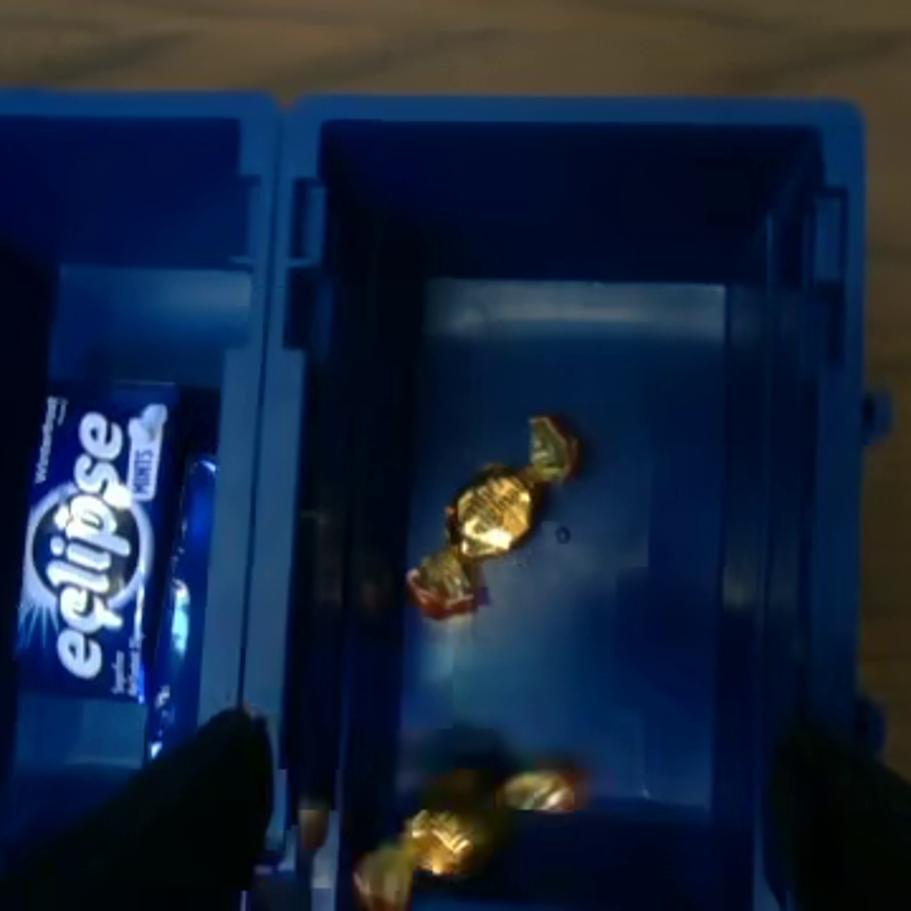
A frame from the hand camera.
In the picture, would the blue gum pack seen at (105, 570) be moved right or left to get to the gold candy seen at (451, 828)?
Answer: right
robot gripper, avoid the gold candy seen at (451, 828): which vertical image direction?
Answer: up
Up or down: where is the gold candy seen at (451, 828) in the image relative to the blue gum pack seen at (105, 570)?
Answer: down
